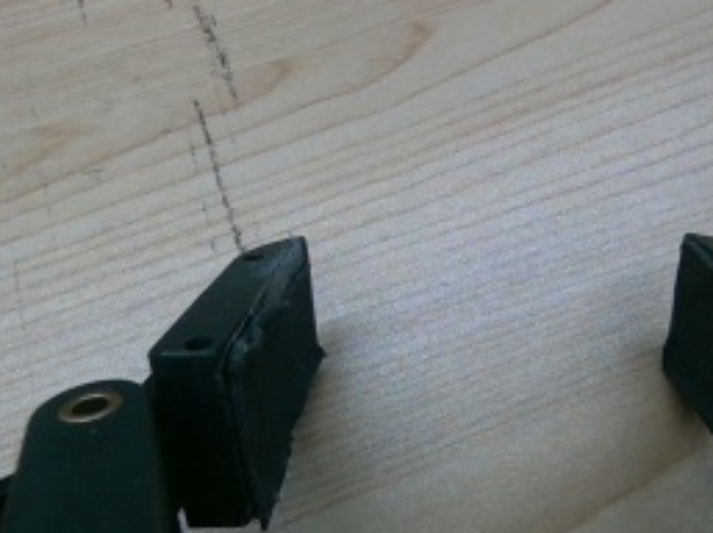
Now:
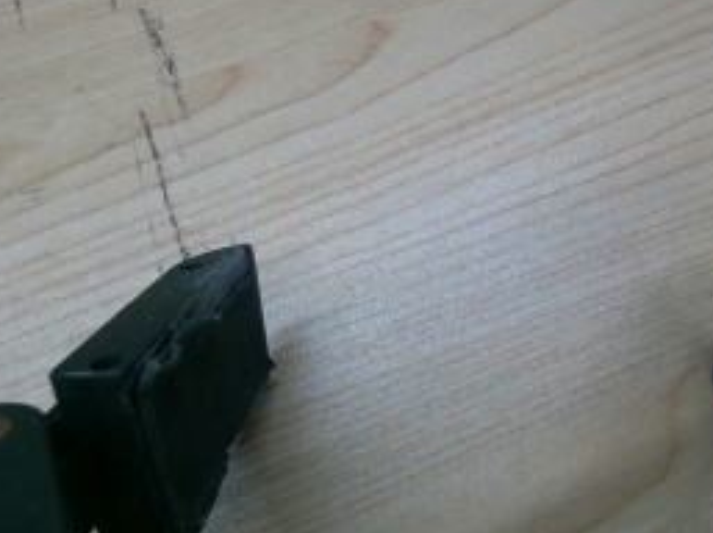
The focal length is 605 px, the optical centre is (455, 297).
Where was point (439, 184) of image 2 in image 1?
[478, 174]
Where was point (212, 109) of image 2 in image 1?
[262, 100]
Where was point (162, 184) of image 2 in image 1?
[215, 168]
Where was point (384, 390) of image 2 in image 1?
[425, 363]
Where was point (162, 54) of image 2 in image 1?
[215, 48]
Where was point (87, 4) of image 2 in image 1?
[145, 0]
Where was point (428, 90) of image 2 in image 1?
[467, 86]
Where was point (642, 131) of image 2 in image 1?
[671, 129]
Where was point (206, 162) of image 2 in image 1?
[257, 148]
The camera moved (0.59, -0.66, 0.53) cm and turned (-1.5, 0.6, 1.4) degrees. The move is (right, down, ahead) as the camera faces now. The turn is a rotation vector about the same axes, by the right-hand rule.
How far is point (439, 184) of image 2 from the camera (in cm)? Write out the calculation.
Same point in image 1: (478, 174)
Lens distortion: small
Corrected for the turn = (478, 174) rotated by (1.5, -0.6, -1.4) degrees = (469, 157)
Shift in x = 469 - 439 = 30 px
Pixels from centre = 469 - 455 = 14 px
Depth = (focal length × move right - pixels from centre × move ahead) / shift = (605 × 0.59 - 14 × 0.53) / 30 = (356.95 - 7.42) / 30 = 349.53 / 30 = 11.7 cm
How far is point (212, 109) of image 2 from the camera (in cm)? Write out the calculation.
Same point in image 1: (262, 100)
Lens distortion: small
Corrected for the turn = (262, 100) rotated by (1.5, -0.6, -1.4) degrees = (248, 87)
Shift in x = 248 - 212 = 36 px
Pixels from centre = 248 - 455 = -207 px
Depth = (focal length × move right - pixels from centre × move ahead) / shift = (605 × 0.59 - (-207) × 0.53) / 36 = (356.95 - (-109.71)) / 36 = 466.66 / 36 = 13.0 cm
